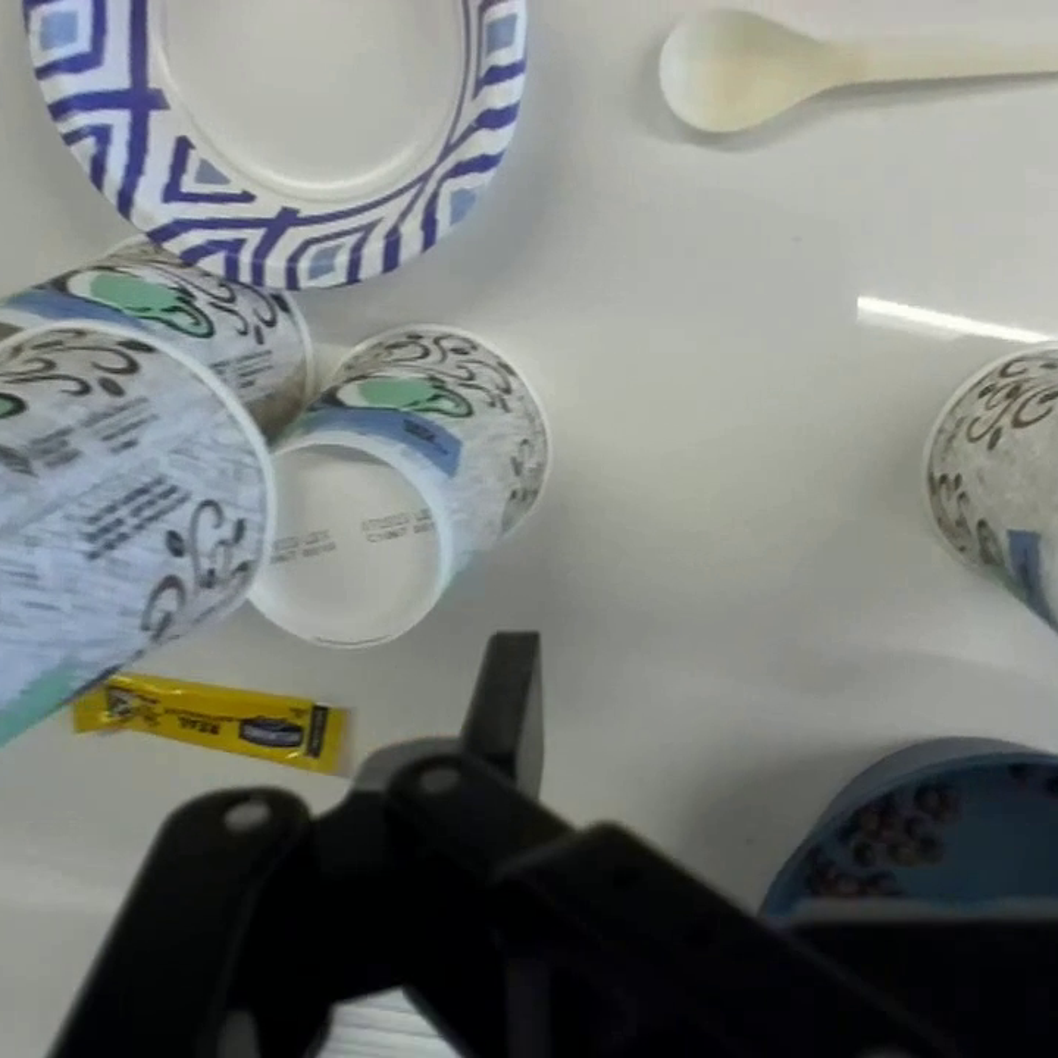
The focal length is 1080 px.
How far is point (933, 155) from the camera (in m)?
0.35
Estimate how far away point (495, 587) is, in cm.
41.9
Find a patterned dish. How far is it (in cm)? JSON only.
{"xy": [256, 229], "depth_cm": 35.3}
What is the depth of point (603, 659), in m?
0.43
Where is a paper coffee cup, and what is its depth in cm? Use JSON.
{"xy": [9, 534], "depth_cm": 19.9}
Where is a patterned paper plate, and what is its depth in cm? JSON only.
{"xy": [290, 127], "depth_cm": 36.0}
